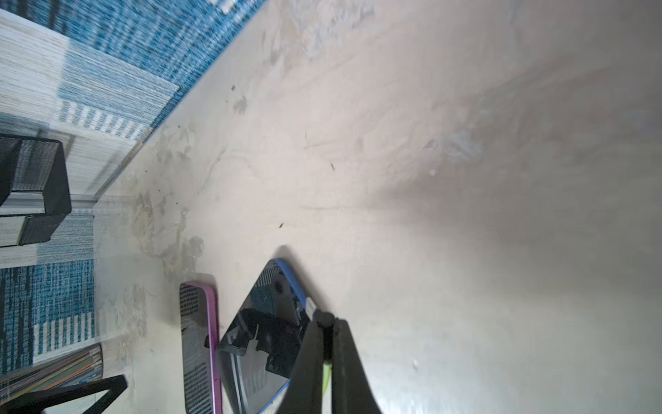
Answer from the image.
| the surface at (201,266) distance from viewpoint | 0.276 metres |
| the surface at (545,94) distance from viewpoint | 0.100 metres |
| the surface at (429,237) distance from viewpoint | 0.127 metres |
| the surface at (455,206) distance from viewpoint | 0.120 metres |
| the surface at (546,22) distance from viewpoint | 0.100 metres |
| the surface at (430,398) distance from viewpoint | 0.125 metres |
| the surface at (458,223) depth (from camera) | 0.119 metres |
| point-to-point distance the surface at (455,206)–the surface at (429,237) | 0.020 metres |
